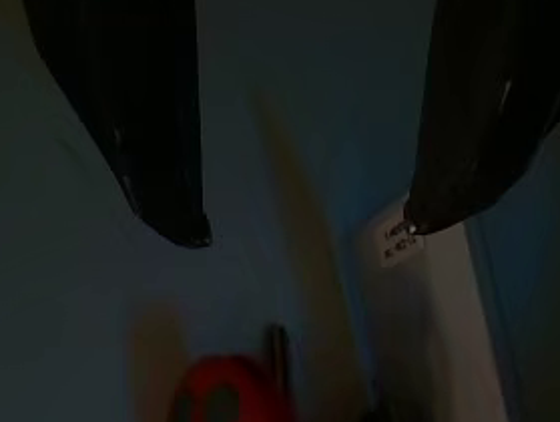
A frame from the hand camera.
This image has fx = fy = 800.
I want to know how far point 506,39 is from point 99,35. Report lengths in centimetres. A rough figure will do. 4 cm.
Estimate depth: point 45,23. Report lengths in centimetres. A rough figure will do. 8 cm.
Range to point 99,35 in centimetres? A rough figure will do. 7 cm.
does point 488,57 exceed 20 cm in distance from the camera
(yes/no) No.
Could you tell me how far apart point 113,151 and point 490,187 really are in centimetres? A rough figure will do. 4 cm.
